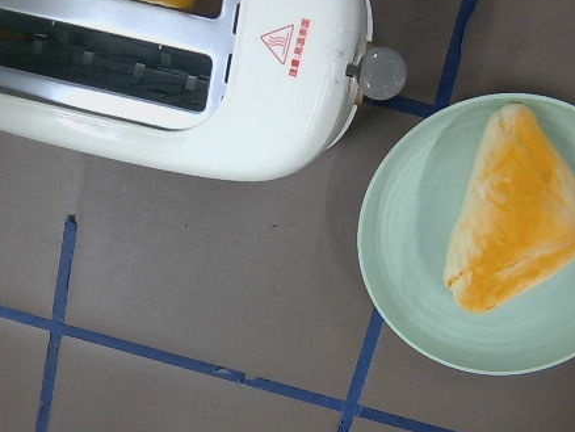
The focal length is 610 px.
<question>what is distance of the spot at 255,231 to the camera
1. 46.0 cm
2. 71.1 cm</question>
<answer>1.</answer>
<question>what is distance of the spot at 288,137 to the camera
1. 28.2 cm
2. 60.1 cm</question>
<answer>1.</answer>
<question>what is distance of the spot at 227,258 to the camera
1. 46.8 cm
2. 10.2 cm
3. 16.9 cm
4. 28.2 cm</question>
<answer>1.</answer>
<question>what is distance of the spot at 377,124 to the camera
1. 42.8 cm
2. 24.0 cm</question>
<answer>1.</answer>
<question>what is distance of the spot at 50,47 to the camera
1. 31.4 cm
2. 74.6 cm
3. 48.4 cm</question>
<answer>1.</answer>
